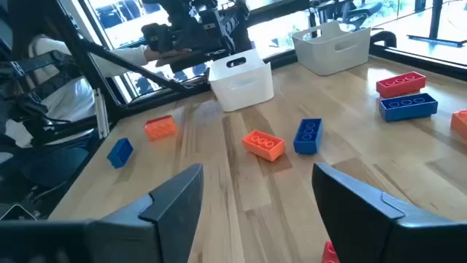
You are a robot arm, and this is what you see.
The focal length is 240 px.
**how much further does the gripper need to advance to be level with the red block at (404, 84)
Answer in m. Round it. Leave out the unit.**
0.30

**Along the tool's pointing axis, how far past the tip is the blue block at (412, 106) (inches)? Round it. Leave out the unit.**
9

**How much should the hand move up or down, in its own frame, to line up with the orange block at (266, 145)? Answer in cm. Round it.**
down: 9

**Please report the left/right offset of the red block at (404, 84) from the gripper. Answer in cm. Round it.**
right: 27

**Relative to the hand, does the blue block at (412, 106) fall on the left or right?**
right

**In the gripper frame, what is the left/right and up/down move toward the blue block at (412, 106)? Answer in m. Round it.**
right: 0.23 / down: 0.03

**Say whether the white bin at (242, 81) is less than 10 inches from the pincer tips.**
no

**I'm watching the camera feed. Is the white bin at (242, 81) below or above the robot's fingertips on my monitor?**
above

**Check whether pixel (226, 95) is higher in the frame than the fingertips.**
yes

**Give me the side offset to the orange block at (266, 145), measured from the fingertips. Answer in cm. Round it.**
right: 3

